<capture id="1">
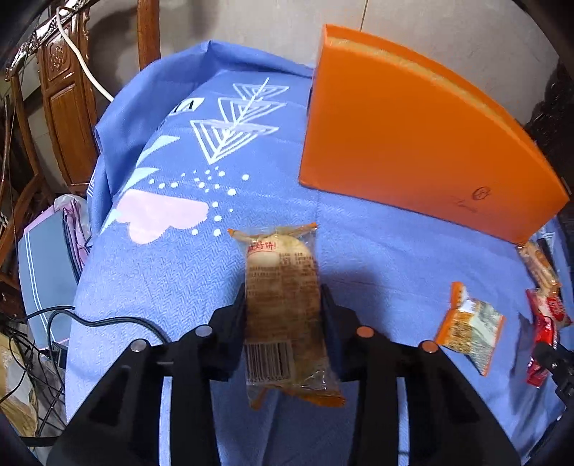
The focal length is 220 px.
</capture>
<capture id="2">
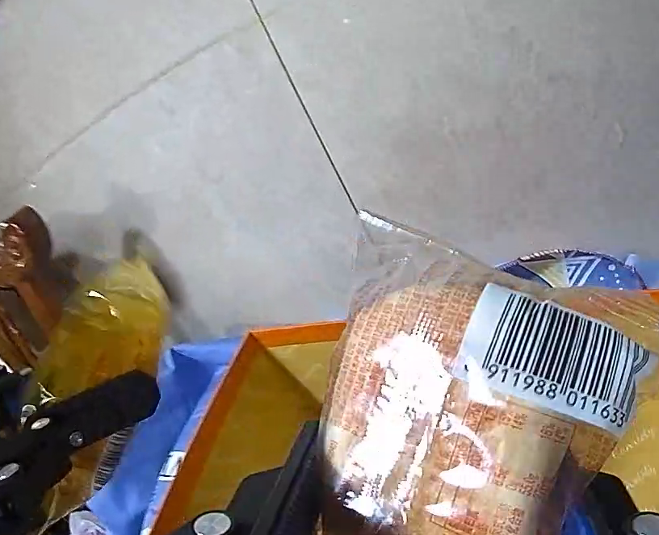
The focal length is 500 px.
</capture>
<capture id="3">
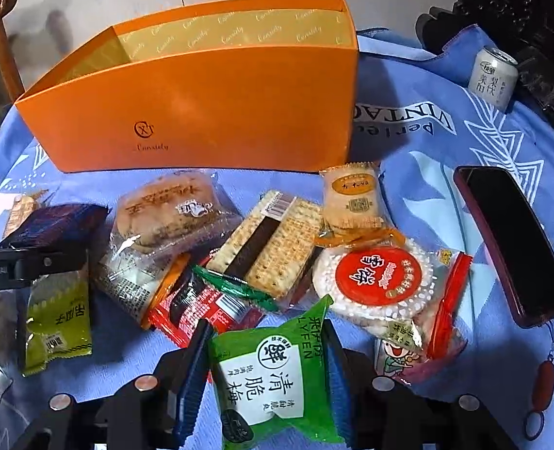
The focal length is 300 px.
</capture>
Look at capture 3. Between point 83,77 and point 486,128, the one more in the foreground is point 83,77.
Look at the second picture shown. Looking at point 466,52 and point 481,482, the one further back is point 466,52.
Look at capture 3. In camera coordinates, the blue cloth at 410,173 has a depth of 24.3 centimeters.
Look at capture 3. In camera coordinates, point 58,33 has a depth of 41.2 centimeters.
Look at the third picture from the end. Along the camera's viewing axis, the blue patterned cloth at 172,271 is 13.6 centimeters out.
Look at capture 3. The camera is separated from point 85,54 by 29.4 centimeters.
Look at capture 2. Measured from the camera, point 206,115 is 43.1 centimeters away.
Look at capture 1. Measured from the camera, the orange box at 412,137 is 11.4 centimeters away.
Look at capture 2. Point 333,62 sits 36.1 centimeters from the camera.
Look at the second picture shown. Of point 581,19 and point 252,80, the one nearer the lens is point 581,19.
